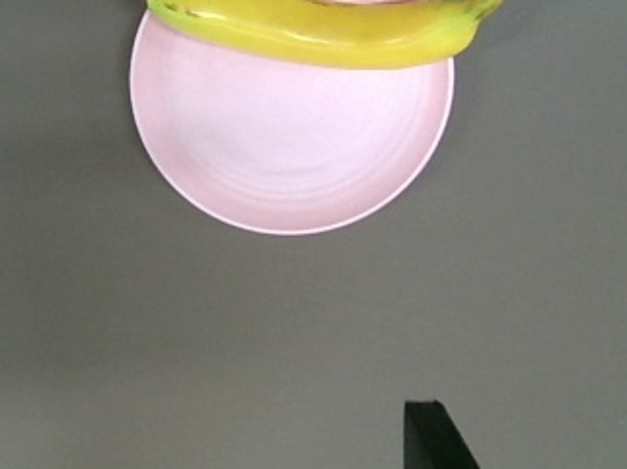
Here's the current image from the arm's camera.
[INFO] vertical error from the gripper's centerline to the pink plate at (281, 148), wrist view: Up: 1.8 cm.
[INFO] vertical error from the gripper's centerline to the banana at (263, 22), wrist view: Up: 9.7 cm.
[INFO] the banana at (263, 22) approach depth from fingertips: 27.5 cm.
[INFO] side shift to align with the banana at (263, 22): Right: 3.1 cm.
